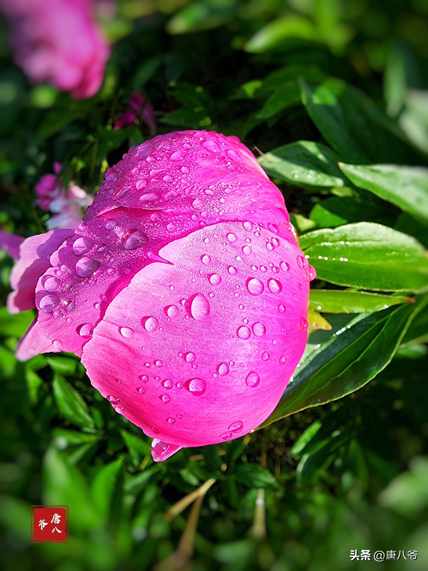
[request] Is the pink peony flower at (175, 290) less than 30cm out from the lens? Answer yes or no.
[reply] Yes.
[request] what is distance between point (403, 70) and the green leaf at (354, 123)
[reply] ~6.2cm.
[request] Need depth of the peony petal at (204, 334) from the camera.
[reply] ~14.8cm.
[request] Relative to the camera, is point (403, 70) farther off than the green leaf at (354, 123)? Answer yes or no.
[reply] No.
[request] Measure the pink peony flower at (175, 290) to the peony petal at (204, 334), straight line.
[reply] ~1.3cm.
